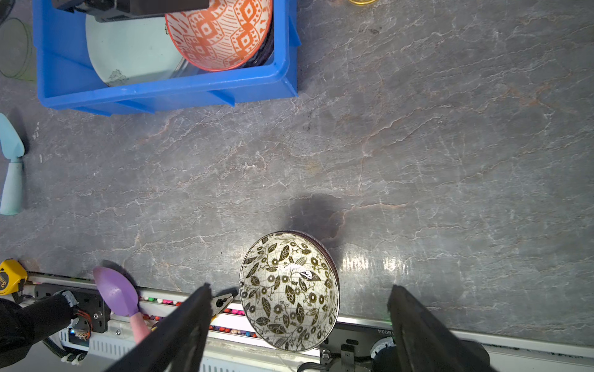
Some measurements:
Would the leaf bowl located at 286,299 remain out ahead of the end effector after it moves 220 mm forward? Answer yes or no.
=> no
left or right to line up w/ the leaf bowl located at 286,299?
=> Left, no doubt.
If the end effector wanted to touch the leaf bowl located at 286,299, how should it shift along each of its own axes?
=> It's 16 mm left, 162 mm down and 113 mm forward.
